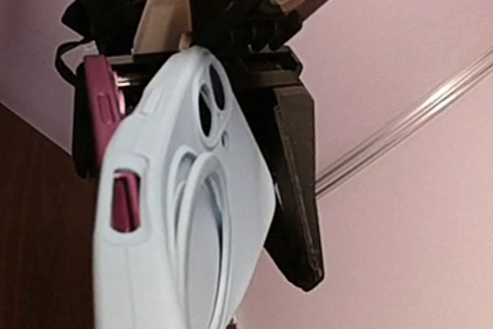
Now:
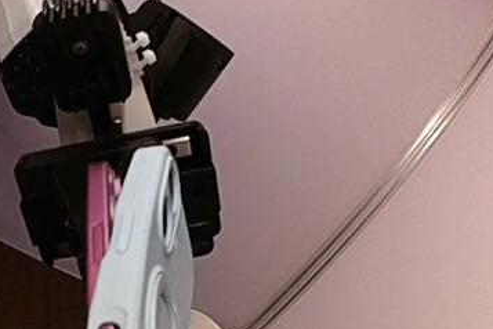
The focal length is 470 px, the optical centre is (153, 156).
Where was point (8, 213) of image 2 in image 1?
[2, 65]
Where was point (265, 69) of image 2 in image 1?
out of view
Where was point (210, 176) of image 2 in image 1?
moved
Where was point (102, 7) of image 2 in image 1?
moved
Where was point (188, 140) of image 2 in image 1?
moved
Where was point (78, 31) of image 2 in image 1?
moved
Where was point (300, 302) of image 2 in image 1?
hidden
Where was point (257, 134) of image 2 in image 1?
hidden
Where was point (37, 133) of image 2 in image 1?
out of view
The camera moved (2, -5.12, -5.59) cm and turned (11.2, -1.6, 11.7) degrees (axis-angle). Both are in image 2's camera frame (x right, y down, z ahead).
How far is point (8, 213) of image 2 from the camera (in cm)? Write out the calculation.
In image 1: (2, 65)
Lens distortion: too large to triangulate
Estimated depth ≈ 73.2 cm
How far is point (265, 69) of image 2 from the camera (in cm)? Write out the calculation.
In image 1: out of view, so can't triangulate
Estimated depth ≈ 73.2 cm
